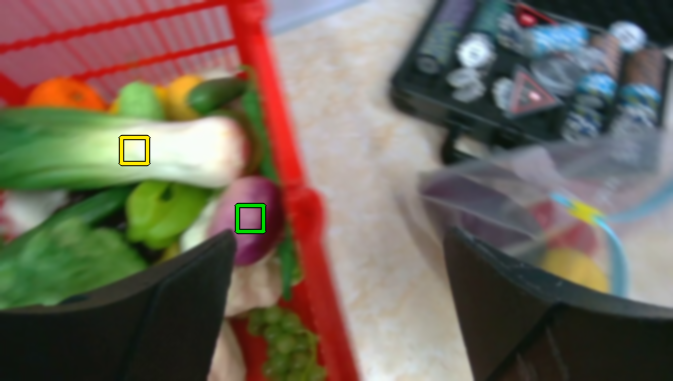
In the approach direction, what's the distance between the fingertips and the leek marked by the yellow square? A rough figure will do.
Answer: The leek marked by the yellow square is 12 centimeters ahead.
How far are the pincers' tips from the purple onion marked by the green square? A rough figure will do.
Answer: I estimate 13 centimeters.
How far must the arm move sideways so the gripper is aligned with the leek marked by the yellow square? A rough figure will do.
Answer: My estimate is 16 centimeters to the left.
